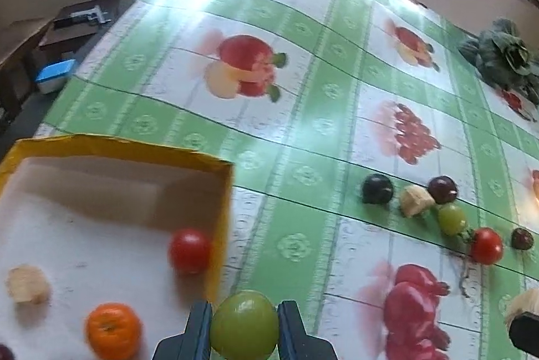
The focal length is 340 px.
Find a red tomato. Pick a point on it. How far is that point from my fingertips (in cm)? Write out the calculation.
Where the fingertips would meet: at (241, 320), depth ≈ 13.1 cm
Red tomato: at (190, 250), depth ≈ 21.4 cm
Ahead = object depth - fingertip depth = 21.4 - 13.1 = 8.3 cm
Right of the fingertips ≈ -3.3 cm
Down from the fingertips ≈ -2.3 cm
Distance = sqrt(ahead^2 + right^2 + down^2) = sqrt(8.3^2 + (-3.3)^2 + (-2.3)^2) = 9.2 cm
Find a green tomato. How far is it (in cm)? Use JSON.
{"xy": [244, 328], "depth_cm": 10.9}
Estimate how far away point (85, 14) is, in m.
0.934
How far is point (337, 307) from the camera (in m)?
0.229
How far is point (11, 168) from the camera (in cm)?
23.2
